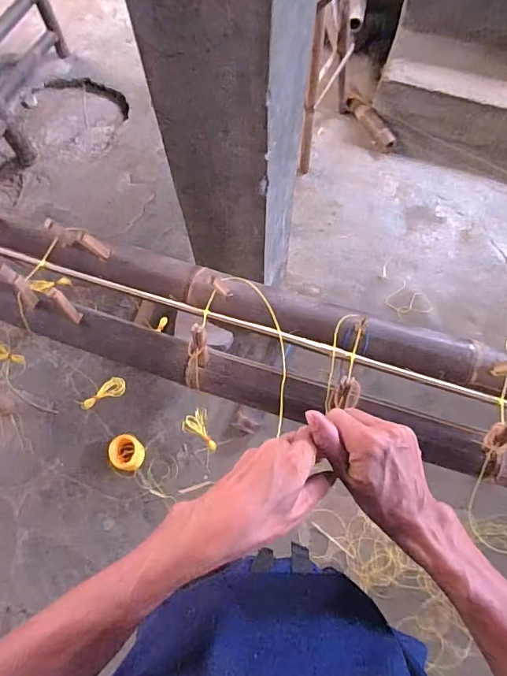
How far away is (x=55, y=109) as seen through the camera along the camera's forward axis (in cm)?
192.6

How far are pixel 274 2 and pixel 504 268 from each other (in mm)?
1424

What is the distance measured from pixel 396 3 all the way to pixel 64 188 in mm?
1581

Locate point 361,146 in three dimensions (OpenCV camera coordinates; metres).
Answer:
(0.452, -0.798, 1.844)

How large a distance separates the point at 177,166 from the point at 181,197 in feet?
0.321

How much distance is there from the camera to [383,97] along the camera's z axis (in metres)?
1.780

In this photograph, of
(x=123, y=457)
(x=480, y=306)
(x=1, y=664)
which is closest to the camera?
(x=1, y=664)

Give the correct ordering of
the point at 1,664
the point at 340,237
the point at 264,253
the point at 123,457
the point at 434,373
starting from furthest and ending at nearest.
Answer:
the point at 340,237 > the point at 123,457 > the point at 264,253 > the point at 434,373 > the point at 1,664

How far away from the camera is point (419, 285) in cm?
157.9

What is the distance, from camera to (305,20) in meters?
0.675

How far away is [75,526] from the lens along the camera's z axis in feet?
4.500

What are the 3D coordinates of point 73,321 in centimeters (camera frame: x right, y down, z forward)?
(-23.9, -2.3, 58.7)

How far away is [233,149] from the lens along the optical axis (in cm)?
78.1

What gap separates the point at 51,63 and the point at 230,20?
1.797 metres

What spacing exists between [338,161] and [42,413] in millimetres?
1447

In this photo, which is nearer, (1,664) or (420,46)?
(1,664)

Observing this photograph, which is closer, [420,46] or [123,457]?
[123,457]

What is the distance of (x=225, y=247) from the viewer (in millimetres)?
1057

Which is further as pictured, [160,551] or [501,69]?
[501,69]

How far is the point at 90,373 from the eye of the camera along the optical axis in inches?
59.04

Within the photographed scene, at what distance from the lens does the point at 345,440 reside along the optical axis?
36.8 centimetres

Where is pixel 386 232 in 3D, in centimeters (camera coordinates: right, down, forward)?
(49.4, -39.2, 163.2)

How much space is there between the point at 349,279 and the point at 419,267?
25.9cm
